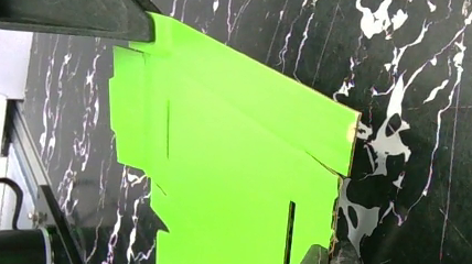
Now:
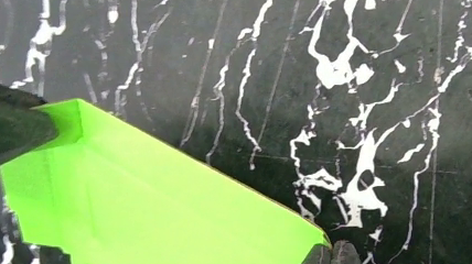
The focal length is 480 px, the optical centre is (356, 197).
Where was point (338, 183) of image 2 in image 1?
[369, 130]
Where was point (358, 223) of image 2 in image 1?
[384, 171]
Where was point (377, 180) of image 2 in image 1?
[404, 124]
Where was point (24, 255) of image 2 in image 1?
[127, 226]
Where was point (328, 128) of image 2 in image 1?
[365, 76]
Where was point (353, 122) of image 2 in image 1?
[387, 67]
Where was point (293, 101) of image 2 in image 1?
[339, 56]
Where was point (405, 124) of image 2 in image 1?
[432, 62]
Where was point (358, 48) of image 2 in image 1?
out of view
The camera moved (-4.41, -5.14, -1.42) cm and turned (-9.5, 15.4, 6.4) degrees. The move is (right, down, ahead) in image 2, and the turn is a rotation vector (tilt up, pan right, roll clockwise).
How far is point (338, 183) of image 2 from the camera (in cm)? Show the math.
Same point in image 1: (369, 130)
Lens distortion: small
With the camera's turn undone = (369, 130) rotated by (9.5, -15.4, -6.4) degrees = (223, 49)
Parallax in y = 49 − 183 = -134 px
Pixels from centre = 49 − 197 = -148 px
Depth = (focal length × move down − pixels from centre × move ahead) / parallax = (480 × (-5.14) − (-148) × (-1.42)) / (-134) = (-2467.2 − 210.16) / (-134) = -2677.36 / (-134) = 20.0 cm
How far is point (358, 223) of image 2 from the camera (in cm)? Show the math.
Same point in image 1: (384, 171)
Lens distortion: small
With the camera's turn undone = (384, 171) rotated by (9.5, -15.4, -6.4) degrees = (245, 92)
Parallax in y = 92 − 223 = -131 px
Pixels from centre = 92 − 197 = -105 px
Depth = (focal length × move down − pixels from centre × move ahead) / parallax = (480 × (-5.14) − (-105) × (-1.42)) / (-131) = (-2467.2 − 149.1) / (-131) = -2616.3 / (-131) = 20.0 cm
